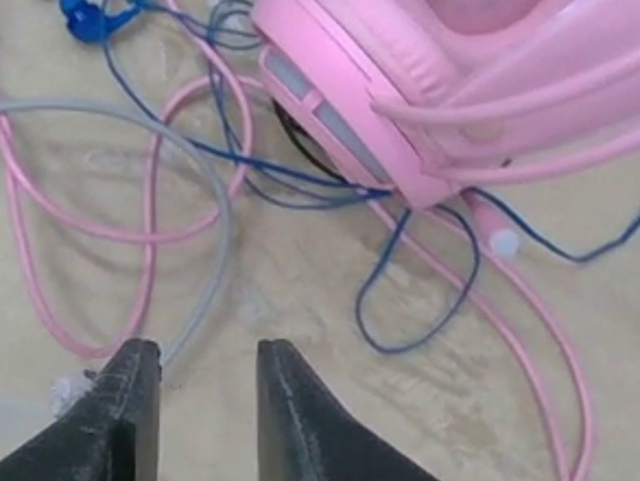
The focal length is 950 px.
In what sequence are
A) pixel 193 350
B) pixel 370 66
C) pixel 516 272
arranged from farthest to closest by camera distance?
pixel 516 272 > pixel 193 350 > pixel 370 66

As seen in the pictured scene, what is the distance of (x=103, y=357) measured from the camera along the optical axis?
14.35 inches

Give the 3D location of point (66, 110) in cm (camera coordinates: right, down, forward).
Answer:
(-10.6, -5.4, 38.7)

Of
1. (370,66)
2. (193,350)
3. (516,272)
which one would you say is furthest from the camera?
(516,272)

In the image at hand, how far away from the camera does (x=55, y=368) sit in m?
0.36

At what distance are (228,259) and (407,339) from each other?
0.08 meters

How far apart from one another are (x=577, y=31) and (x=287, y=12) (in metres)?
0.10

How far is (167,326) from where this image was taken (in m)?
0.37

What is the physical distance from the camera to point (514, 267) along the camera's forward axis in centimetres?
41.0

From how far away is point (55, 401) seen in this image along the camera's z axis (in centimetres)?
35.6

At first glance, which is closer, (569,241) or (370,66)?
(370,66)

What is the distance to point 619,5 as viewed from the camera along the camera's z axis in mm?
255

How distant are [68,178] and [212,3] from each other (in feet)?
0.33

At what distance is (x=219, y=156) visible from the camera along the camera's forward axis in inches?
15.61

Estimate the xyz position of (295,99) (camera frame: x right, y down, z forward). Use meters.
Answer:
(-0.009, -0.048, 0.328)

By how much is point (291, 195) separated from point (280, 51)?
8.0 cm

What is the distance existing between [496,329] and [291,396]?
29.7cm

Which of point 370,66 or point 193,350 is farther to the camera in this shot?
point 193,350

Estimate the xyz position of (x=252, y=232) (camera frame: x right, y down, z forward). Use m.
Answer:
(-0.029, -0.003, 0.391)

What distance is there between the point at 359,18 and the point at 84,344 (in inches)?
6.41

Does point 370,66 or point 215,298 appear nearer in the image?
point 370,66

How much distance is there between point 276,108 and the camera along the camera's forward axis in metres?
0.41

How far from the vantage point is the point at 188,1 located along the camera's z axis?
1.355 feet
